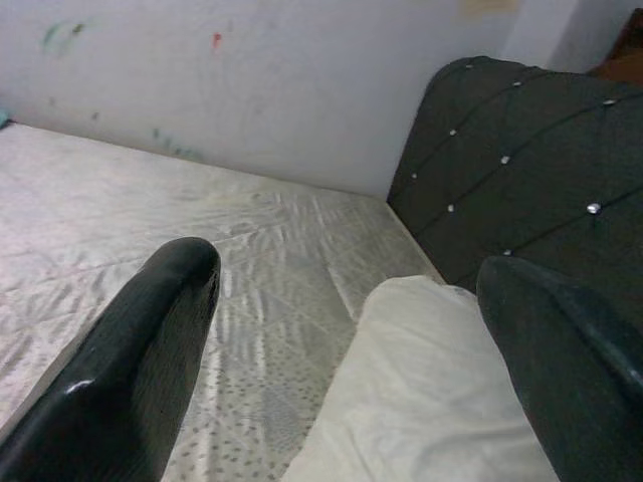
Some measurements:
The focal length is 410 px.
What's the camera depth reading for point (532, 363)? Use mm. Around 80 millimetres.
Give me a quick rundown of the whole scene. The gripper is over a bed with a light patterned sheet, with a white pillow lying between its two black fingers. A dark tufted headboard with shiny studs is on the right. The pale wall behind has a few coloured marks and smudges on it.
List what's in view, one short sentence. I can see a bed with a patterned sheet, a white pillow, a dark studded headboard, a marked pale wall and two black gripper fingers.
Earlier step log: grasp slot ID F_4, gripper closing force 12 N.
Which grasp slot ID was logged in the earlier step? The logged grasp slot ID was F_4.
Which has the larger depth value, point (195, 193) or point (404, 328)? Point (195, 193).
Tell me how far it is between the pillow at pixel (423, 402) and point (195, 193). Use mm. Around 850 millimetres.
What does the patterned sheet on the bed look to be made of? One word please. Fabric
Of the two, the pillow at pixel (423, 402) and point (152, 232), which one is farther back? Point (152, 232).
